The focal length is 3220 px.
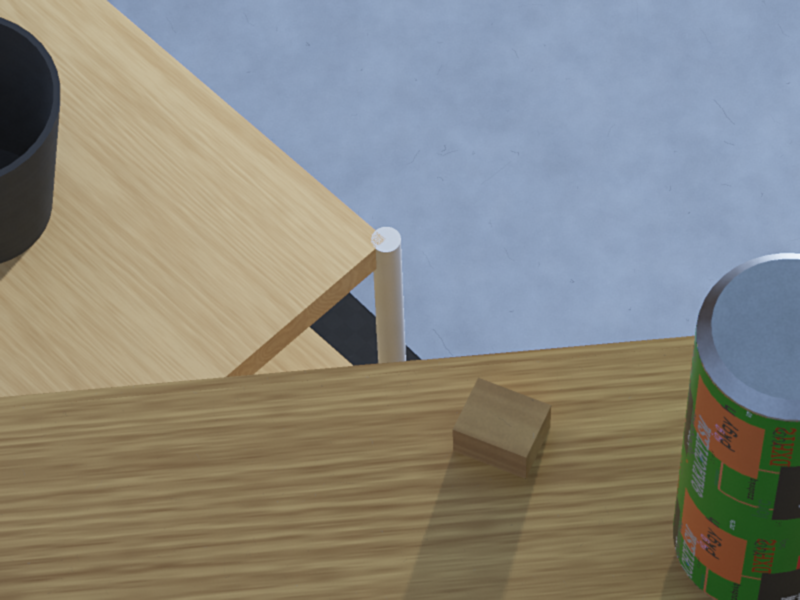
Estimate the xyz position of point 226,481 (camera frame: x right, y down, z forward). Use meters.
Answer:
(-0.055, 0.057, 1.019)

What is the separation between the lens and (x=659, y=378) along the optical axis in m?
1.034

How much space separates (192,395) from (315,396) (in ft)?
0.130

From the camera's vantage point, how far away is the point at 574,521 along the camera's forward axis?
1010mm

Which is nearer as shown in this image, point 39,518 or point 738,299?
point 738,299

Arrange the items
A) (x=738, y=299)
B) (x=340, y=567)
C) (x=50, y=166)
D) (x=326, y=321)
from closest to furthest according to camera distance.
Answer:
1. (x=738, y=299)
2. (x=340, y=567)
3. (x=50, y=166)
4. (x=326, y=321)

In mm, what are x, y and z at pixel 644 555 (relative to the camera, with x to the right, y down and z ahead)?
(76, 80, 1003)

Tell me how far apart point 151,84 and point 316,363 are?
0.176 m

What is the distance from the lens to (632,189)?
2.577 m

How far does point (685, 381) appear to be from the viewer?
1034 mm

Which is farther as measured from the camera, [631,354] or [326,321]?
[326,321]

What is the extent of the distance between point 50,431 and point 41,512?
0.029 metres

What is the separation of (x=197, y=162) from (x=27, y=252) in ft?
0.283

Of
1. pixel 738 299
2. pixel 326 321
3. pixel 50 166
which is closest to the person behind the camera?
pixel 738 299

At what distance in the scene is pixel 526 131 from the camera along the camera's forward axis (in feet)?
8.552

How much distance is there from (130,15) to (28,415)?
166.6cm

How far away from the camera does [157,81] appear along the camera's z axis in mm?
1454

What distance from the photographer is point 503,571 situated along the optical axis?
3.286 ft

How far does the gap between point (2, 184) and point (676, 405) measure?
1.333 ft

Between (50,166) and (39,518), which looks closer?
(39,518)

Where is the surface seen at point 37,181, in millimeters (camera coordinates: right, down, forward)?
(-153, -50, 1362)

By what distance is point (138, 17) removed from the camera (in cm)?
267.2

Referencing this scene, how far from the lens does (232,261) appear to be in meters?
1.406
